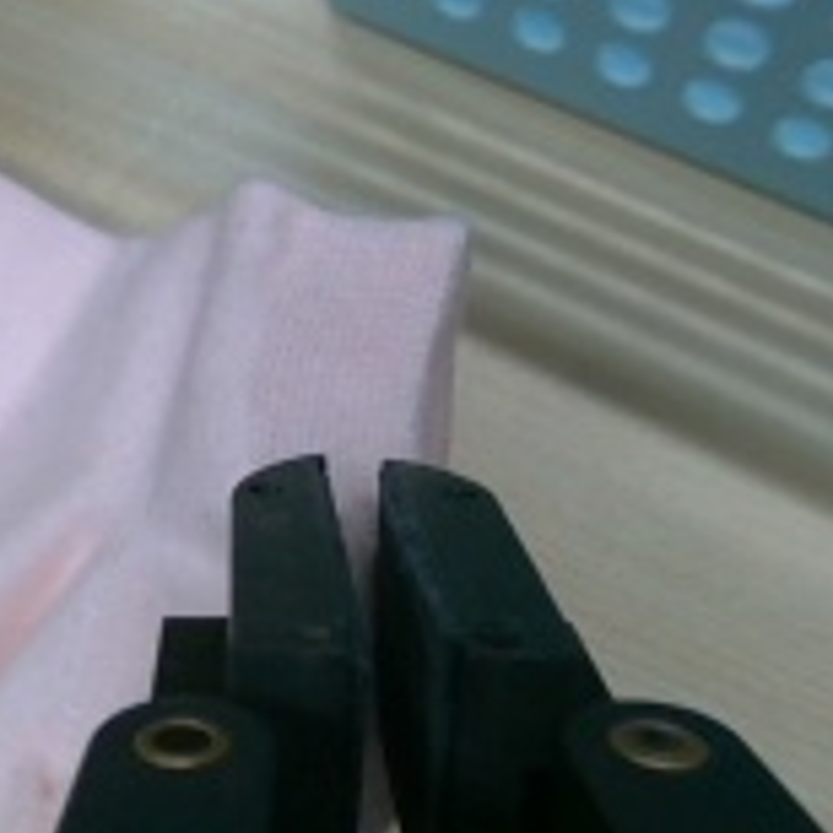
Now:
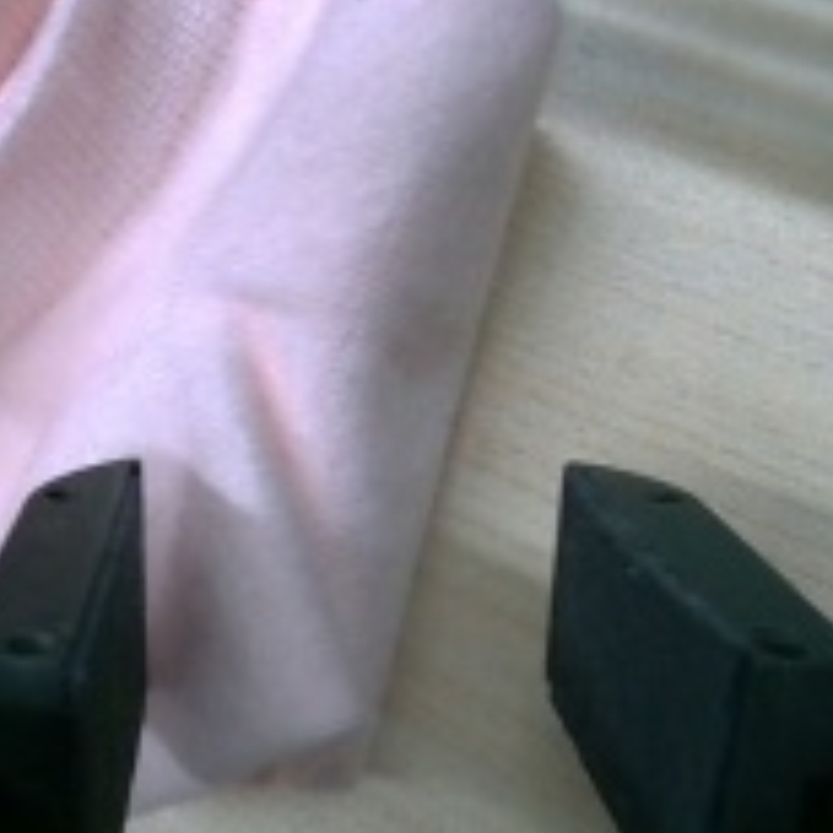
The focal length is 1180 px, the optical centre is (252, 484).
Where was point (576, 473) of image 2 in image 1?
on the gripper
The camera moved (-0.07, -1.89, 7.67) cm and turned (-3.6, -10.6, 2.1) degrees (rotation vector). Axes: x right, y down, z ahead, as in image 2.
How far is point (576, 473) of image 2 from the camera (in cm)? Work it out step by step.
Match in image 1: it moves with the camera, so can't triangulate
Depth by eye ≈ 9.5 cm
